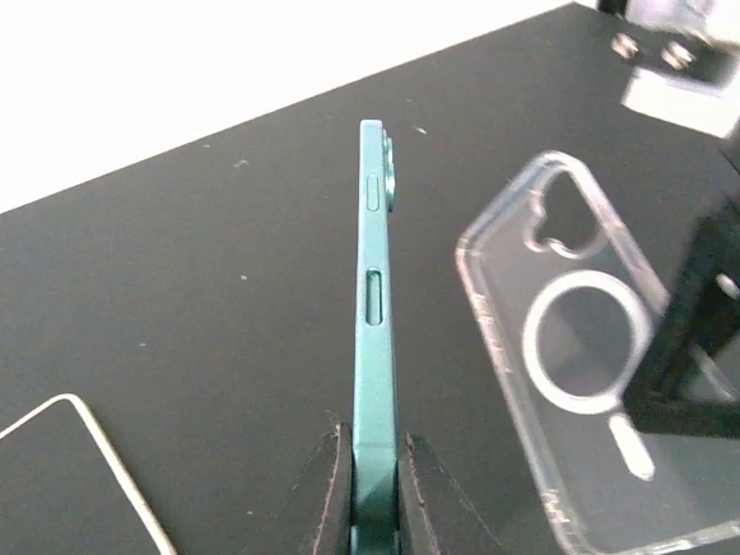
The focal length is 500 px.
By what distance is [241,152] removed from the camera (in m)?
0.506

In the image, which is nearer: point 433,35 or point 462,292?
point 462,292

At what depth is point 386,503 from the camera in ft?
0.220

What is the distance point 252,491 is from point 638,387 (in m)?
0.201

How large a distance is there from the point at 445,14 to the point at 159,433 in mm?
530

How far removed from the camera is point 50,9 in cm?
41.6

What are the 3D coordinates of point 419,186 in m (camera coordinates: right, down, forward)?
(0.042, -0.077, 0.426)

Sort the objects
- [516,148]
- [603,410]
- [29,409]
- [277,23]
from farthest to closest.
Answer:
[277,23] → [516,148] → [29,409] → [603,410]

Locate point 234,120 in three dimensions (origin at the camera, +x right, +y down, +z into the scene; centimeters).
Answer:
(-14.6, -17.0, 54.5)

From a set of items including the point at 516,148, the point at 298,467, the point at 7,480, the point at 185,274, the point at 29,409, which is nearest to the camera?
the point at 298,467

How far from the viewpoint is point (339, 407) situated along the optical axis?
11.43 inches

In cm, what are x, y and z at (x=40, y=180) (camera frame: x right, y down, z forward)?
(-32.7, -9.7, 49.4)

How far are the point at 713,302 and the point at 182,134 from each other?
51.3cm

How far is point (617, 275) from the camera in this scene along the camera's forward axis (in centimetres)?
17.2

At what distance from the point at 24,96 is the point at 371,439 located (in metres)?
0.511

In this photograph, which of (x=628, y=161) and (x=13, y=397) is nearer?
(x=13, y=397)

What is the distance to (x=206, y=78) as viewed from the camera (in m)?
0.506

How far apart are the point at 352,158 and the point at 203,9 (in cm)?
19.5

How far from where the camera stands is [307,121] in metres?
0.528

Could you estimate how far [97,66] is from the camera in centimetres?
45.6

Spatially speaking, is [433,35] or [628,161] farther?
[433,35]

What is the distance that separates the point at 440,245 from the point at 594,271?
0.199 m

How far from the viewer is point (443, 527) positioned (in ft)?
0.203
